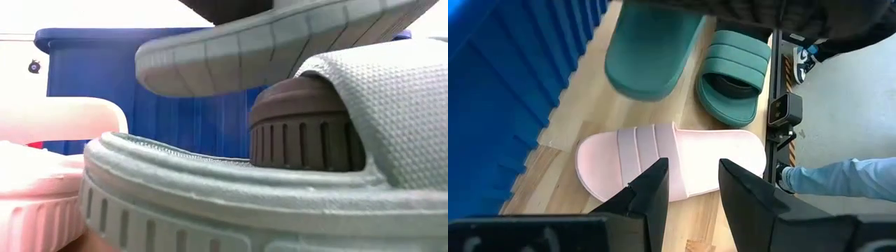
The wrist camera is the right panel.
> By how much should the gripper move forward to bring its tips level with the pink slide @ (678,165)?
Roughly 5.0 in ahead of the tips.
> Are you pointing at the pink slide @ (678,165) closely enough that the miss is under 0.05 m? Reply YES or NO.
NO
